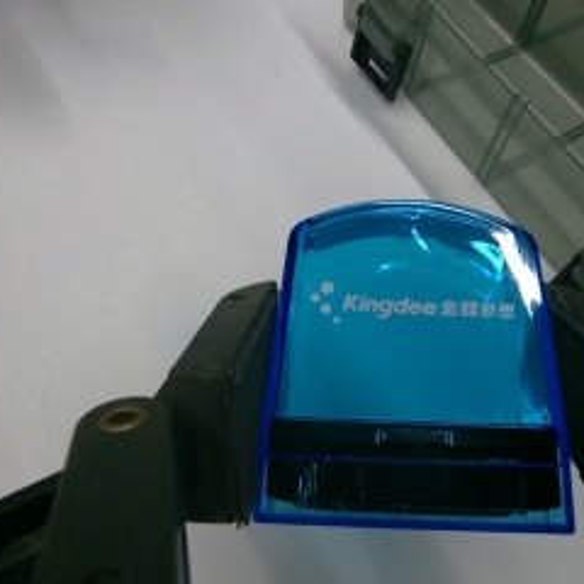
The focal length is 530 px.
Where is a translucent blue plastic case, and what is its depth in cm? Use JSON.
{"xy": [414, 431], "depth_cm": 7.6}
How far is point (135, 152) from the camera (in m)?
0.186
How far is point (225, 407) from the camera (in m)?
0.068
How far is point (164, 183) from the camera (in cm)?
18.2
